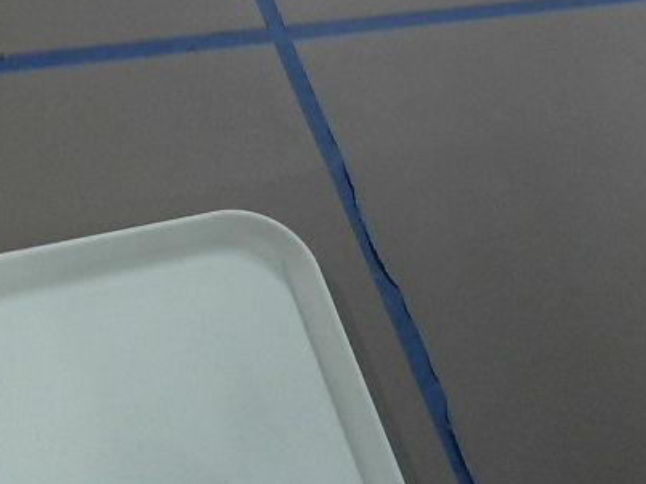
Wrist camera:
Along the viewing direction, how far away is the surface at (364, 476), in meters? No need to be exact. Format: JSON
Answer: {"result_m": 0.28}
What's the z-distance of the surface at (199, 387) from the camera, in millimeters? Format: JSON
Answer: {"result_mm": 278}
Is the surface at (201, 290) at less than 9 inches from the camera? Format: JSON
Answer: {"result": false}
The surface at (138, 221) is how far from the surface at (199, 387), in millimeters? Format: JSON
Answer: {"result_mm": 73}
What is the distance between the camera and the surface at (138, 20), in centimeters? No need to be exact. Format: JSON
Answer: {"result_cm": 35}
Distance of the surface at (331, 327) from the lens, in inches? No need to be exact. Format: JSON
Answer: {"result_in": 12}
